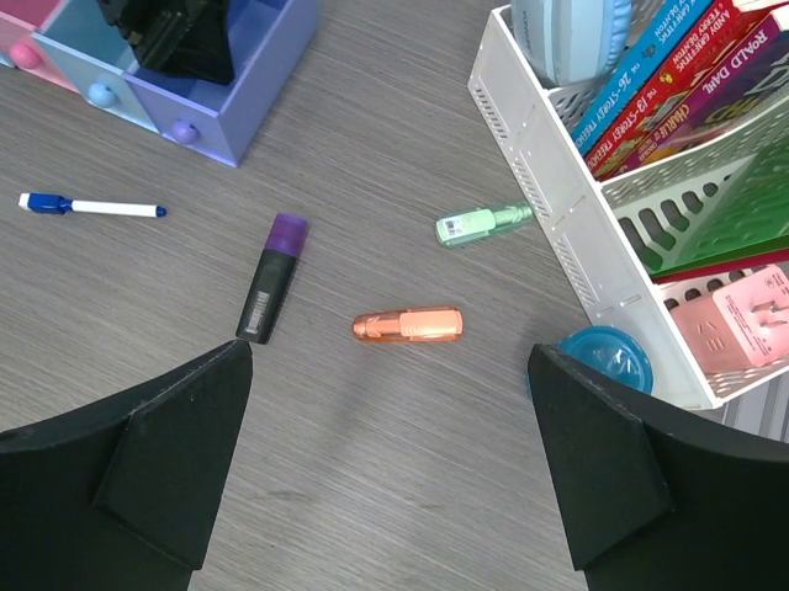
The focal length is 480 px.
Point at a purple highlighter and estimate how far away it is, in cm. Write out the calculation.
Position in the image: (286, 239)
Opposite edges: (255, 272), (289, 284)
Span in the image = √((289 − 255)² + (284 − 272)²) = 36 px
Actual span ≈ 2.7 cm
Depth = focal length × actual span / span in the image = 480 × 2.7 / 36 = 36.0 cm
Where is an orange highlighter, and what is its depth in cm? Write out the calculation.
Position in the image: (439, 323)
Opposite edges: (353, 325), (462, 323)
Span in the image = √((462 − 353)² + (325 − 323)²) = 109 px
Actual span ≈ 8.5 cm
Depth = focal length × actual span / span in the image = 480 × 8.5 / 109 = 37.4 cm
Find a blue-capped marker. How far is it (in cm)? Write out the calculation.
Position in the image: (33, 202)
Opposite edges: (19, 202), (163, 207)
Span in the image = √((163 − 19)² + (207 − 202)²) = 144 px
Actual span ≈ 11.2 cm
Depth = focal length × actual span / span in the image = 480 × 11.2 / 144 = 37.3 cm
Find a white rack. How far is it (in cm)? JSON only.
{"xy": [580, 209], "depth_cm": 35.6}
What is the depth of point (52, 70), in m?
0.392
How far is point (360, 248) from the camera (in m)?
0.402
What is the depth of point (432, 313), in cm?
37.7
